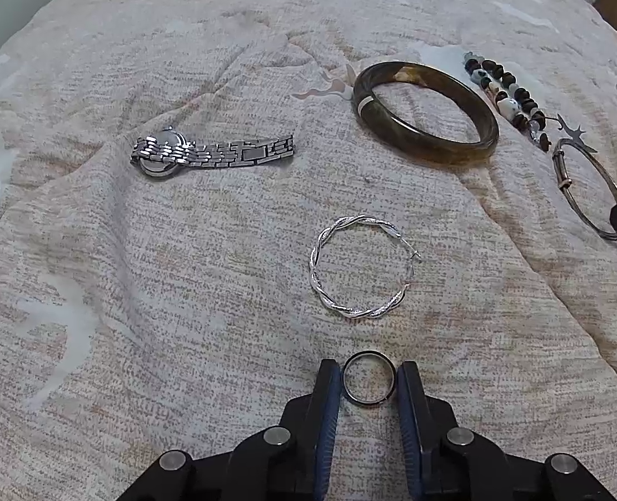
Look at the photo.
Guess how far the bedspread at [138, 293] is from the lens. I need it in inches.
Roughly 4.4 inches.
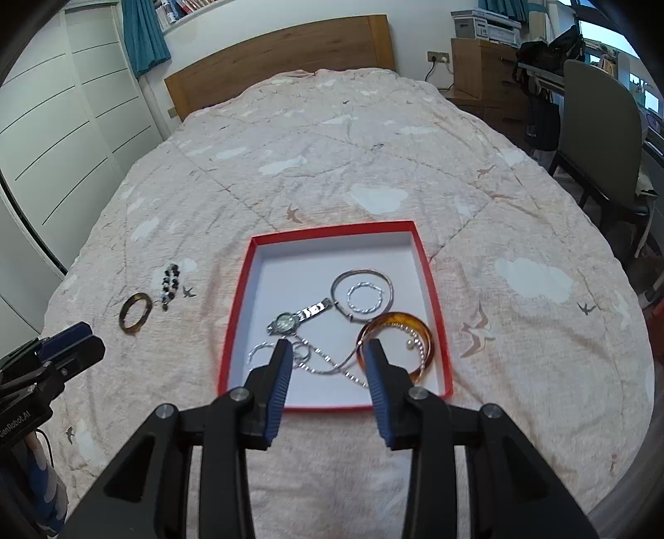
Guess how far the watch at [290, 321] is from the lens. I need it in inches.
Roughly 10.9 inches.
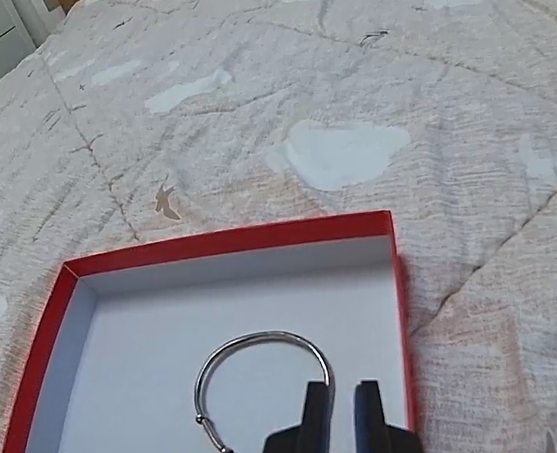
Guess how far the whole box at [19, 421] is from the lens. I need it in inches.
Roughly 7.7 inches.
